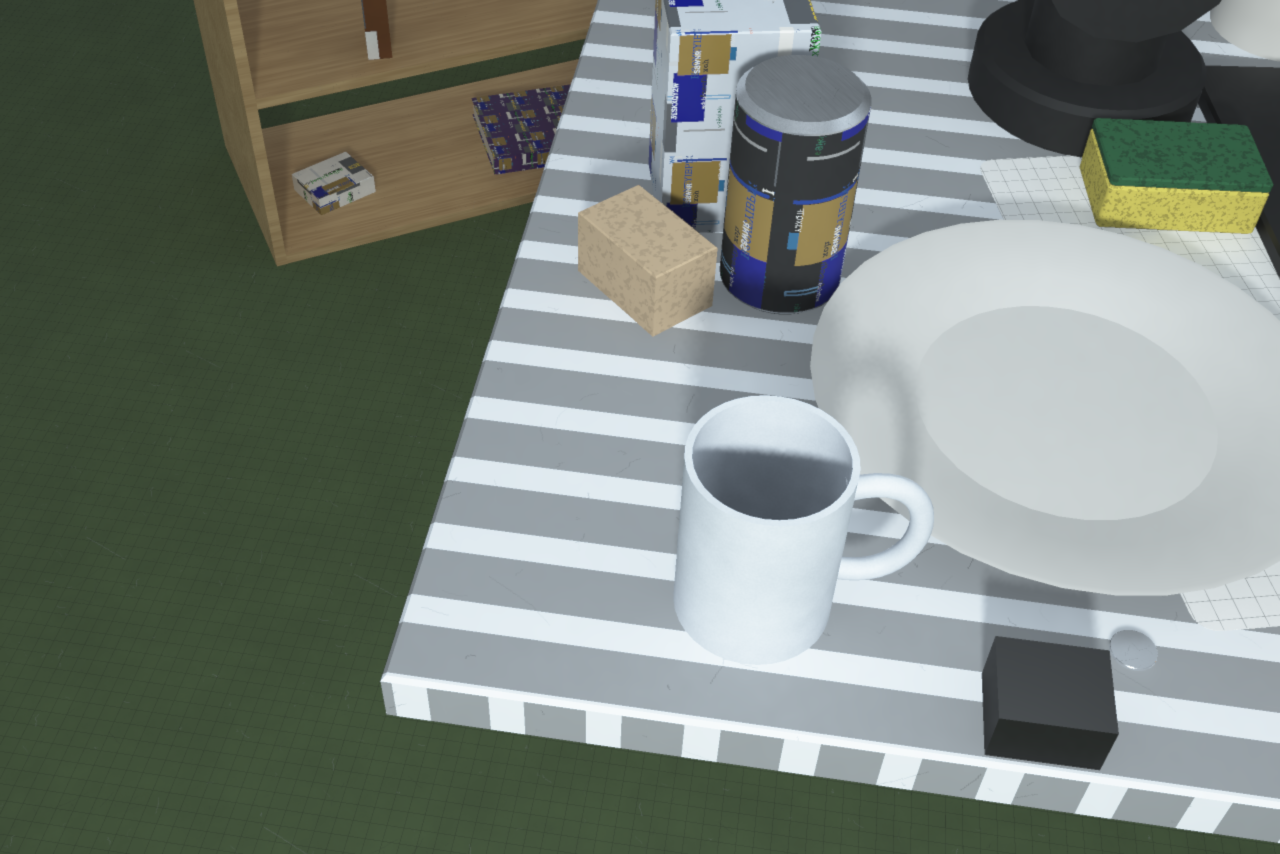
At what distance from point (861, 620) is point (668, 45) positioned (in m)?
0.306

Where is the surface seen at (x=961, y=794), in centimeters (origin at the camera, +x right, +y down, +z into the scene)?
(13.5, 15.4, 59.6)

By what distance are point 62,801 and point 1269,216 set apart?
1.108m

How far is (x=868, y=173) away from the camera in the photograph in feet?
2.784

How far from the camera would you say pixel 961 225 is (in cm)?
78.6

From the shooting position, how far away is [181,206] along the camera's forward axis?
1889mm

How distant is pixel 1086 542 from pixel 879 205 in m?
0.264

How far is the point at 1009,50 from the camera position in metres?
0.881

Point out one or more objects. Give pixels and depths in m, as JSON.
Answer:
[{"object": "mug", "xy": [775, 565], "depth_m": 0.557}, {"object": "sponge", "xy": [1174, 176], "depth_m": 0.795}]

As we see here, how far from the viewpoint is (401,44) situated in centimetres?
172.6

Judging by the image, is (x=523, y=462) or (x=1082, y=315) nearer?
(x=523, y=462)

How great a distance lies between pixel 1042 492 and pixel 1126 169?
230 mm

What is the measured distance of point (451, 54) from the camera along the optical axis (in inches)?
67.51

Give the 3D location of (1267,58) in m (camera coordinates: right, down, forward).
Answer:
(0.418, -0.246, 0.949)

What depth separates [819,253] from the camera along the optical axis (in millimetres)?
728

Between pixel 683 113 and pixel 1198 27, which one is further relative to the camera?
pixel 1198 27

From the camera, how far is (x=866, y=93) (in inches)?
27.22

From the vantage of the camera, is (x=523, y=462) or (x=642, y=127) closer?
(x=523, y=462)
